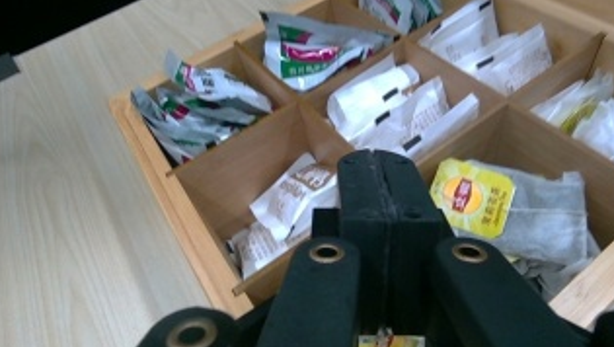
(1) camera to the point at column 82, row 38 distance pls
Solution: That's 442 millimeters.
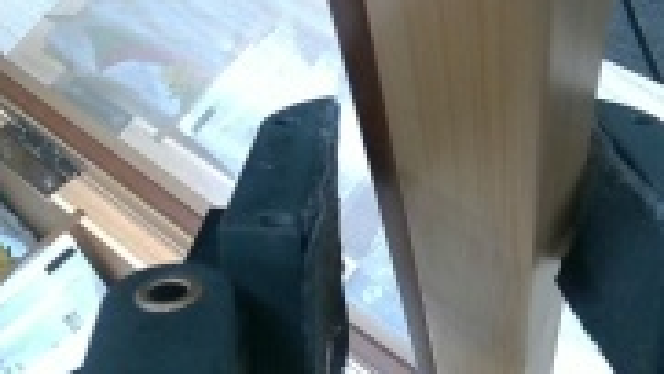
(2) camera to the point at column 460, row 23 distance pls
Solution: That's 66 millimeters.
